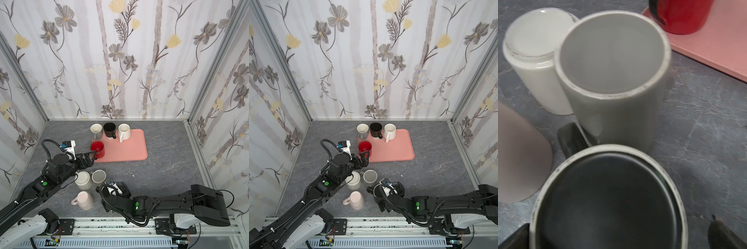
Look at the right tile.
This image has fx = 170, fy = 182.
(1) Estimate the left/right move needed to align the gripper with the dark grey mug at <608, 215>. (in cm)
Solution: left 0.5 cm
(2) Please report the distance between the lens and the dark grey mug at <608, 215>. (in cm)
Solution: 8.9 cm
